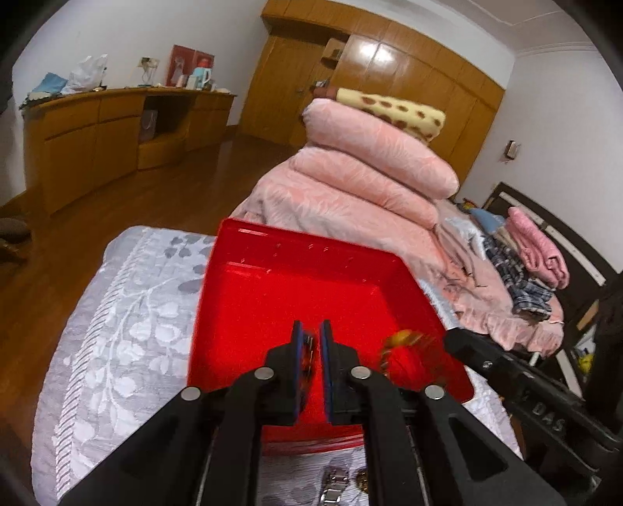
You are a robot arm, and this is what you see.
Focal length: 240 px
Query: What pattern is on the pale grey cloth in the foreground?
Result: It has a pattern of leaves on branching stems.
Query: the depth at point 351,210? Use a full sentence.
Result: Seen from the camera, point 351,210 lies at a depth of 77.1 cm.
Query: Tell me how far into the scene point 452,417 sits, measured from the camera. Use a full sentence.
Result: The z-distance from the camera to point 452,417 is 5.1 cm.
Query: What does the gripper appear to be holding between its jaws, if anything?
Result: A thin, dark brownish item
Query: Pick the nearer of the red plastic bin at 273,296 and point 359,198. Use a full sentence.
Result: Out of the red plastic bin at 273,296 and point 359,198, closest to the camera is the red plastic bin at 273,296.
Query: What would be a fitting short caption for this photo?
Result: Robot gripper at work in a bedroom
